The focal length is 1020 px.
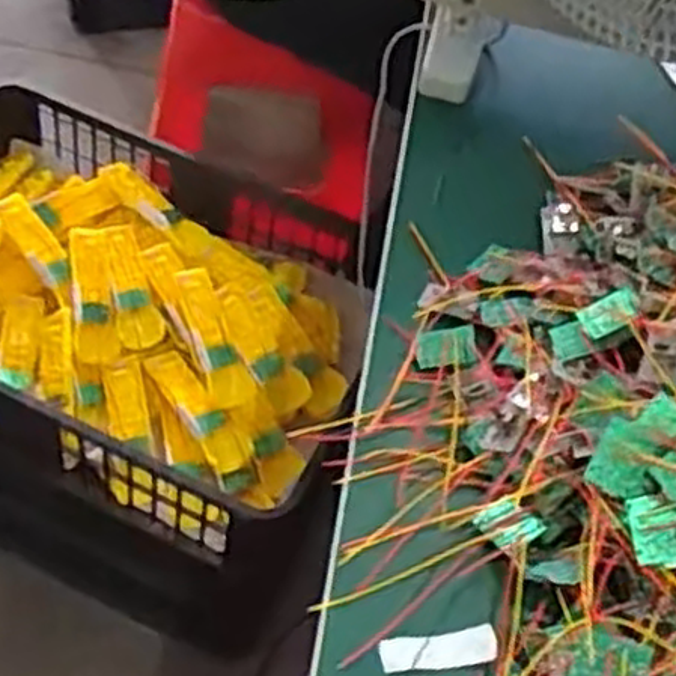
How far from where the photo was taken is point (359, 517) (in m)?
0.581

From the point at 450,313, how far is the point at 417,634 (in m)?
0.213

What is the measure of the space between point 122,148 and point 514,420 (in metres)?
0.822

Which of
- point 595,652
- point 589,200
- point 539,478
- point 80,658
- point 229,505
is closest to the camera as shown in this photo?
point 595,652

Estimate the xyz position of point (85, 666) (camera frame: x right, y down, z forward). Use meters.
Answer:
(-0.301, 0.390, 1.202)

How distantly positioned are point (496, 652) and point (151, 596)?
0.865 meters

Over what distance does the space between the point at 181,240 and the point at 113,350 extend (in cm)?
17.0

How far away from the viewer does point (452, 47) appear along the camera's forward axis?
0.822 metres

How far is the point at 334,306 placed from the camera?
122.3 centimetres

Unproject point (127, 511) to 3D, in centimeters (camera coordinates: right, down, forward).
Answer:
(-22.3, 18.3, 106.7)

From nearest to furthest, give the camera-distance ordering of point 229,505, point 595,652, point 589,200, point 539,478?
point 595,652, point 539,478, point 589,200, point 229,505

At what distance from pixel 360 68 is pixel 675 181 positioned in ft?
2.289

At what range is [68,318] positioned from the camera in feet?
3.716

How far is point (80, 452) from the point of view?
1041 mm

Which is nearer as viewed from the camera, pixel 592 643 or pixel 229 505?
pixel 592 643

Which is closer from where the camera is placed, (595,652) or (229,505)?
(595,652)

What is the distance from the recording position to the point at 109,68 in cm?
198.5

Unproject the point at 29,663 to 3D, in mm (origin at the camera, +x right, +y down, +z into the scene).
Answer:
(-365, 384, 1193)

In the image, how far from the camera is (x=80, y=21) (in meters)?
2.025

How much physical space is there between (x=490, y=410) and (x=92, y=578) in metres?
0.834

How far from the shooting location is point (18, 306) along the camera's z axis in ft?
3.854

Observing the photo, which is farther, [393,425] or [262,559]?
[262,559]

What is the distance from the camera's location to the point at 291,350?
1156 mm
